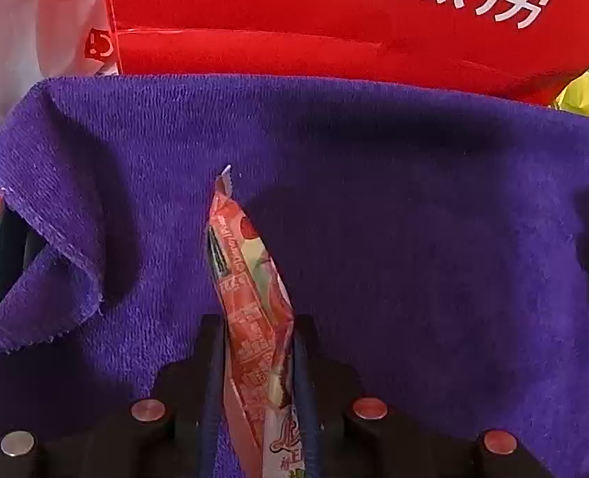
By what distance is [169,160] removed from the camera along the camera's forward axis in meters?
0.16

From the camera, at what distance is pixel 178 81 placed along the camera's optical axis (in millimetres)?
143

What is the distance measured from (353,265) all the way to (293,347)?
0.07m

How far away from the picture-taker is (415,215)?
181 millimetres

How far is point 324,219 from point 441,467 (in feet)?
0.38

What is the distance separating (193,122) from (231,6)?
47mm

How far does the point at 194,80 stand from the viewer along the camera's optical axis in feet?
0.47

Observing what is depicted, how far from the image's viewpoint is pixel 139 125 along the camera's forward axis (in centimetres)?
14.8

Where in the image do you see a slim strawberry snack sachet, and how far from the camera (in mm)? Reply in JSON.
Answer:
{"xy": [254, 326], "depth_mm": 110}

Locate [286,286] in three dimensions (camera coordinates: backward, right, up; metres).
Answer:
(-0.158, -0.003, -0.017)

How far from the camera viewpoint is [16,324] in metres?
0.10

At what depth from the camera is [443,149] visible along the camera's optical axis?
0.625ft

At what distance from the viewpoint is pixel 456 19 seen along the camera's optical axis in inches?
5.44

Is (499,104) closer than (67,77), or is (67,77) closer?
(67,77)

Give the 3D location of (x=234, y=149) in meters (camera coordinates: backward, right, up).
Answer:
(-0.166, -0.023, 0.035)

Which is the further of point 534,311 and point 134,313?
point 534,311

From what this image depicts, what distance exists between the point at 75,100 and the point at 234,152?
65mm

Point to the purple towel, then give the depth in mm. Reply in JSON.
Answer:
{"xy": [402, 189], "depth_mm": 184}

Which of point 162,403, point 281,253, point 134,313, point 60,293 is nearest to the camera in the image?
point 162,403
